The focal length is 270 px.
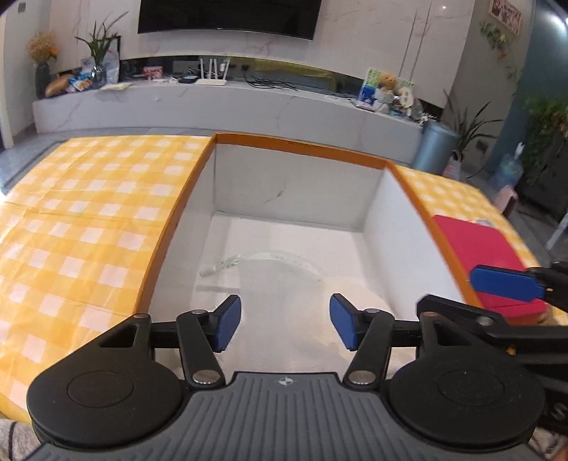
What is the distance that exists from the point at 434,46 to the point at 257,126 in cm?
151.6

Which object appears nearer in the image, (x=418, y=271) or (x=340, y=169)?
(x=418, y=271)

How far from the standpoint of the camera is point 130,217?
322 mm

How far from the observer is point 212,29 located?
1.30 m

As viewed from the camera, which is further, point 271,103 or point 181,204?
point 271,103

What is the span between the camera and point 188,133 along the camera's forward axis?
5.082ft

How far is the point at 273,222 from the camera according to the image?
356mm

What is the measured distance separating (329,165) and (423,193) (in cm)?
33.5

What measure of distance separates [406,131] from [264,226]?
68.05 inches

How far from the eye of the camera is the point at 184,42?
1397 millimetres

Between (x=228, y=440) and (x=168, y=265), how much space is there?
5.69 inches

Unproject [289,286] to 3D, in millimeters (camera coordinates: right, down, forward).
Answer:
(3, 54, 285)

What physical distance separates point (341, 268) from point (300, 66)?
1.78 metres

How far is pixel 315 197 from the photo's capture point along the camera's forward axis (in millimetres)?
340

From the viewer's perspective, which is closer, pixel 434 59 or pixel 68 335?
pixel 68 335

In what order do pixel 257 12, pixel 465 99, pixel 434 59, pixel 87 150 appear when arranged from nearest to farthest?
pixel 87 150 → pixel 257 12 → pixel 434 59 → pixel 465 99

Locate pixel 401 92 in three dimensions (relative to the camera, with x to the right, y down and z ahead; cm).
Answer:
(84.7, -105.5, 161.5)

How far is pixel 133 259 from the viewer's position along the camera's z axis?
0.27 meters

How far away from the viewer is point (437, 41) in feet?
4.45

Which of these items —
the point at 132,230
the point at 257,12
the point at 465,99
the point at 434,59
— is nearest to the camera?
the point at 132,230

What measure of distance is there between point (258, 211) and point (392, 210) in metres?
0.17

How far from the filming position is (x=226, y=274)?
28.2 cm

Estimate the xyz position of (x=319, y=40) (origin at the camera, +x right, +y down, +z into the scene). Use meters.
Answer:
(0.228, -1.336, 1.445)
